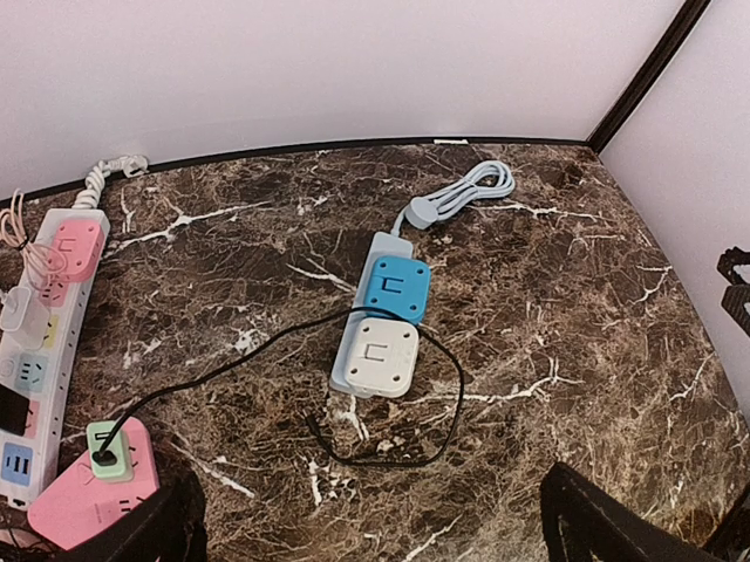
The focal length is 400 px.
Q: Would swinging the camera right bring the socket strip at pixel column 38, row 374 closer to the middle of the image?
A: No.
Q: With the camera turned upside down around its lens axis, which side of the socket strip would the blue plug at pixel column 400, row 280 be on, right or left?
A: Left.
